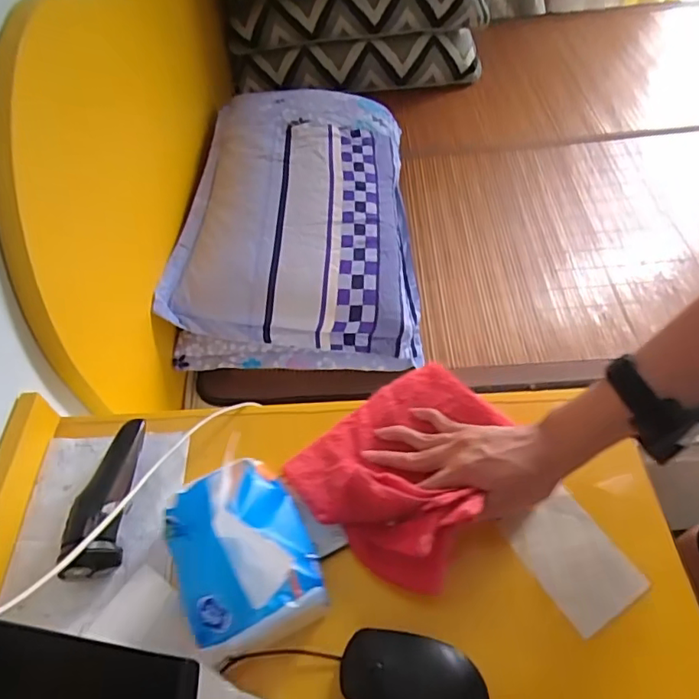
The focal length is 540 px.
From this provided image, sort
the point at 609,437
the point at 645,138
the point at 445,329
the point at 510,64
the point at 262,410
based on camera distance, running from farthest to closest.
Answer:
1. the point at 510,64
2. the point at 645,138
3. the point at 445,329
4. the point at 262,410
5. the point at 609,437

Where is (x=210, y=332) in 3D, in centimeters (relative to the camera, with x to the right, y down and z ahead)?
(-22.9, -2.9, 88.6)

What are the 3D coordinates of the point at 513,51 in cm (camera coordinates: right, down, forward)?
(42.1, -76.7, 136.7)

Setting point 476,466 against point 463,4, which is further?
point 463,4

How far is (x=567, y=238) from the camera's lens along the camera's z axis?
111.9cm

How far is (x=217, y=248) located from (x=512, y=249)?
0.59 metres

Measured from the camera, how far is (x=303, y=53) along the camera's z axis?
1.39 metres

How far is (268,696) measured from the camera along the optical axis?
412 mm

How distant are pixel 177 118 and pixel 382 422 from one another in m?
1.30

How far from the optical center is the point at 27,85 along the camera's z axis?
1.19m

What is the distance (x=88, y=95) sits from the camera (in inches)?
50.97

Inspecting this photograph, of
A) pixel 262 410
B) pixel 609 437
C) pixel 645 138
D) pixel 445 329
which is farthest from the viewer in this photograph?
pixel 645 138

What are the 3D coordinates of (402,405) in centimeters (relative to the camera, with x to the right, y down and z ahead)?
(5.2, 5.5, 54.6)

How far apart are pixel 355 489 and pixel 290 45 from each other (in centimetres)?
130.9

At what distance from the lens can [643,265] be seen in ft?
3.47

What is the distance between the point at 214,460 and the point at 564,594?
0.34 meters

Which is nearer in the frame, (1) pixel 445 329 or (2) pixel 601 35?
(1) pixel 445 329

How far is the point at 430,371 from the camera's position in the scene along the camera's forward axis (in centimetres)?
56.8

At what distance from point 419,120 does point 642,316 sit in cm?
74.5

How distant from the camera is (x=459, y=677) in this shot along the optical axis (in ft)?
1.38

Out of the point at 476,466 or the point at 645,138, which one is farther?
the point at 645,138

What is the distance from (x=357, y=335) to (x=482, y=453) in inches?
18.08

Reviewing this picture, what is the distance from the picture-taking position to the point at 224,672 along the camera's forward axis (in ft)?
1.36
